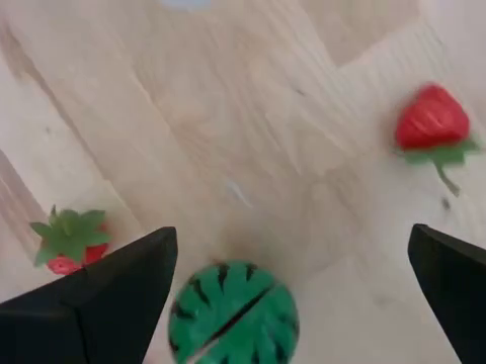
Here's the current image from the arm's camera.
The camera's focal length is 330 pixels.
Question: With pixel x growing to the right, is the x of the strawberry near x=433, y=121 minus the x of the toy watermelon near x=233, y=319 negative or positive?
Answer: Positive.

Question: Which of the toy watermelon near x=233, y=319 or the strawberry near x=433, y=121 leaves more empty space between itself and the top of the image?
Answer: The toy watermelon.

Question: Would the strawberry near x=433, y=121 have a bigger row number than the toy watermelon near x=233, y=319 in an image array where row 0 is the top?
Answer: No.

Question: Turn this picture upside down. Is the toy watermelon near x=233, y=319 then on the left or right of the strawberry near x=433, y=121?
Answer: Right.

